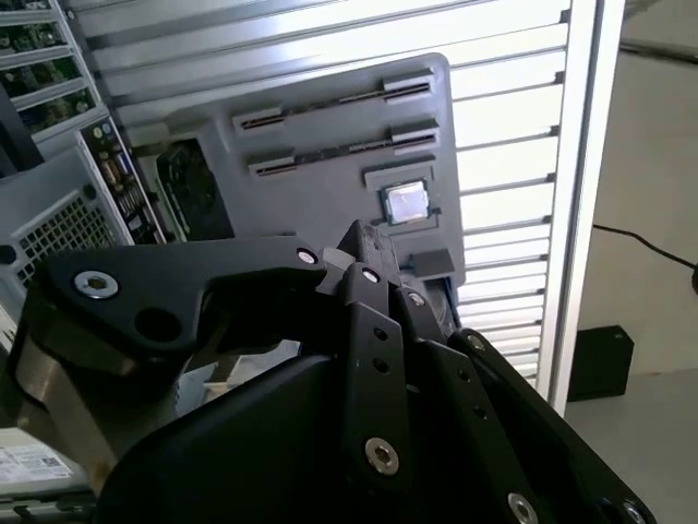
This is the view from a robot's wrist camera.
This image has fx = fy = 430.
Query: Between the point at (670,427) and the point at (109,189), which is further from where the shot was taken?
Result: The point at (670,427).
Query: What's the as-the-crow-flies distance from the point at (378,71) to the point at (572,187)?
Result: ~19.2cm.
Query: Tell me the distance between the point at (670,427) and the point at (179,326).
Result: ~185.3cm.
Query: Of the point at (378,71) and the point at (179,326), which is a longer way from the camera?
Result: The point at (378,71).
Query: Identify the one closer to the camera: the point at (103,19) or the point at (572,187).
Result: The point at (103,19).
